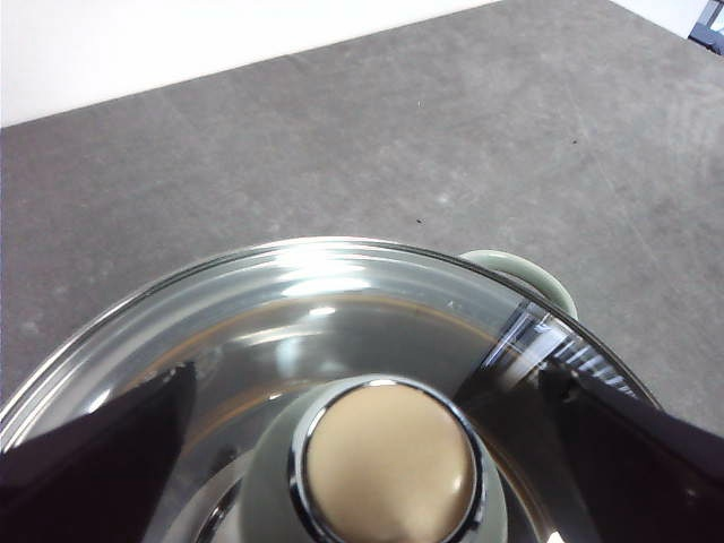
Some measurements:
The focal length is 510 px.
Q: how far are the fingertips from the knob near (390, 466)? From the end effector fingertips to the knob near (390, 466) it is 0.024 metres.
